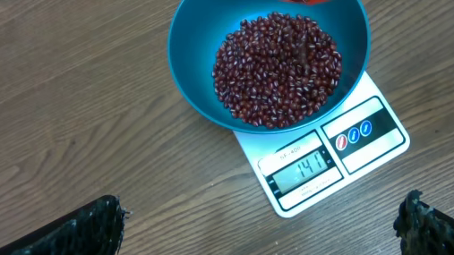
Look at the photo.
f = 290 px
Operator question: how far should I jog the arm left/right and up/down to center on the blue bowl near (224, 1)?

Roughly 4.0cm to the left and 4.2cm up.

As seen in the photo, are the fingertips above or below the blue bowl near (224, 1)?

The fingertips appear below the blue bowl near (224, 1) in the photo.

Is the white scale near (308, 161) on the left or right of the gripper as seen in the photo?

Right.

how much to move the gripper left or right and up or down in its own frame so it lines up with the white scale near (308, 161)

Move 4.4cm to the right and 10.2cm down.

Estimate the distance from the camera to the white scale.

Roughly 29.1cm.

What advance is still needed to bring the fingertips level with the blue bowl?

Around 23.7cm forward.

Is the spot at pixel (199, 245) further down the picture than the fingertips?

Yes.

